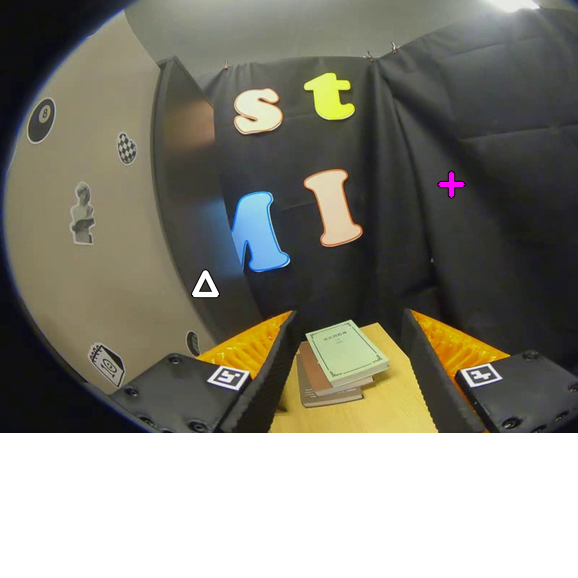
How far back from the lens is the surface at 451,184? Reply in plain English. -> About 63.3 cm from the camera.
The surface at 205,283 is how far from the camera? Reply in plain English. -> That's 36.7 cm.
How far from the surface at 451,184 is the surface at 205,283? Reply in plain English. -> About 77.6 cm, straight-line.
